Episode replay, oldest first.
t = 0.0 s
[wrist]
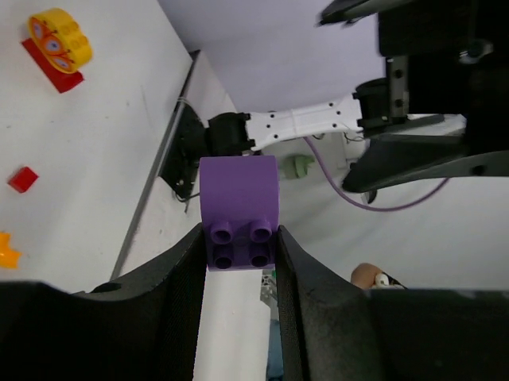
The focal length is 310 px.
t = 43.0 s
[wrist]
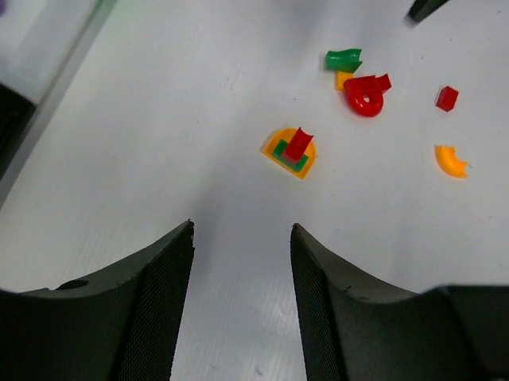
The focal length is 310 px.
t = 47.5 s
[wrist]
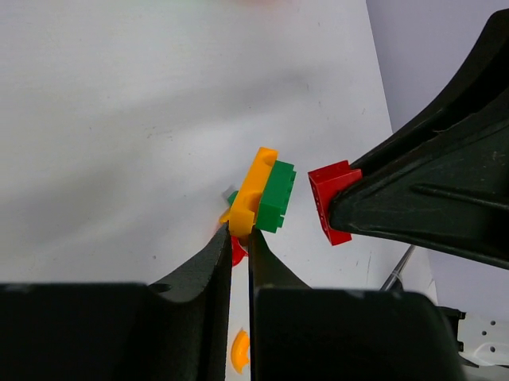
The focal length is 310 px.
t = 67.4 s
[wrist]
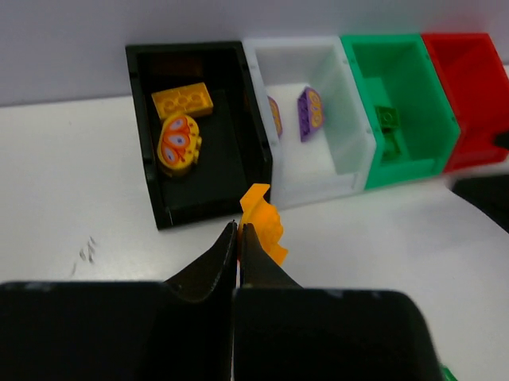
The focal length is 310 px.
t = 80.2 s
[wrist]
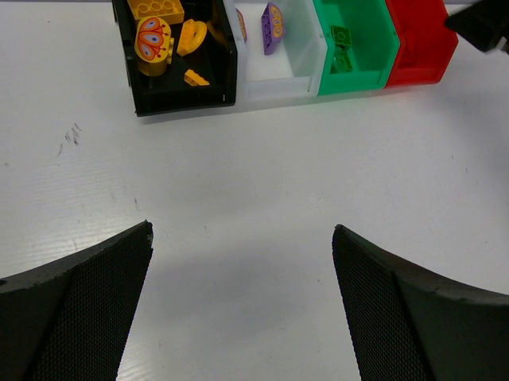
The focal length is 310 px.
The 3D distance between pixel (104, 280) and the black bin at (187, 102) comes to 30.0 cm.
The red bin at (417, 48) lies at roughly 52.6 cm from the camera.
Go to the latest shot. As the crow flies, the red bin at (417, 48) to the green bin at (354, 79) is 18.3 cm.
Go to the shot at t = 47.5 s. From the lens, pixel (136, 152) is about 27.3 cm away.
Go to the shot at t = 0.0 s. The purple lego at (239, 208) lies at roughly 12.4 cm from the camera.
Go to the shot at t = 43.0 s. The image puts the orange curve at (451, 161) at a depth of 33.0 cm.
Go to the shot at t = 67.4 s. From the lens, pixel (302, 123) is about 40.3 cm away.
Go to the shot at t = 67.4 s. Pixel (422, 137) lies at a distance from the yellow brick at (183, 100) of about 31.3 cm.
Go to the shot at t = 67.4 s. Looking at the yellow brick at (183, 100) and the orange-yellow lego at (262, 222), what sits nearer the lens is the orange-yellow lego.
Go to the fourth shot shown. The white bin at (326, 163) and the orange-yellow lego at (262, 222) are 27.5 cm apart.
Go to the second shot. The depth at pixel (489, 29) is 38.4 cm.
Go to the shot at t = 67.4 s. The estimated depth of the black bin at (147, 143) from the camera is 28.2 cm.
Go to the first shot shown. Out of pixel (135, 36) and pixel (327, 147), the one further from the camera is pixel (327, 147).
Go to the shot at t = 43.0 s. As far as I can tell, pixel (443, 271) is 31.3 cm from the camera.
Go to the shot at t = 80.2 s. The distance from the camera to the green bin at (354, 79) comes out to 44.1 cm.
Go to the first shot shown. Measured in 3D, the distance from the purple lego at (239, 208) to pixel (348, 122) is 43.8 cm.
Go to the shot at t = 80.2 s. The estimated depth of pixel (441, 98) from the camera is 54.8 cm.
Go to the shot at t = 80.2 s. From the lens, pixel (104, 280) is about 10.2 cm away.
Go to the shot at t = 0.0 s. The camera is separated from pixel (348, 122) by 51.2 cm.
